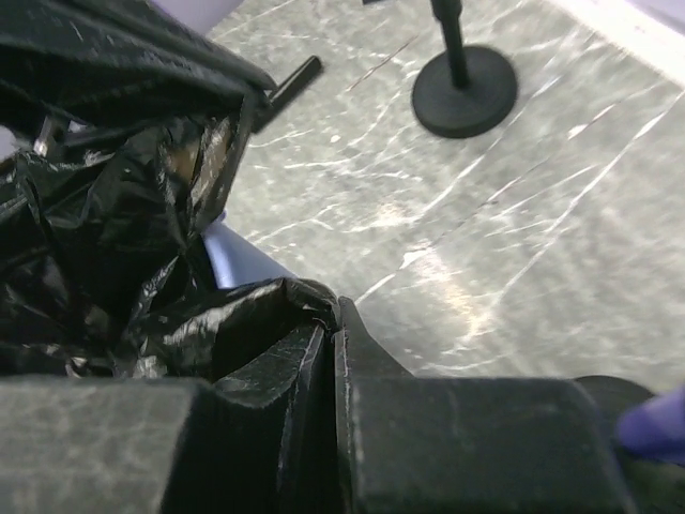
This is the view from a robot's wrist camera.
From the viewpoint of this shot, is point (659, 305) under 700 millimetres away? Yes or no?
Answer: yes
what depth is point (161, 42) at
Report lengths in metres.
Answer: 0.142 metres
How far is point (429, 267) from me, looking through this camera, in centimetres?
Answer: 40.7 centimetres
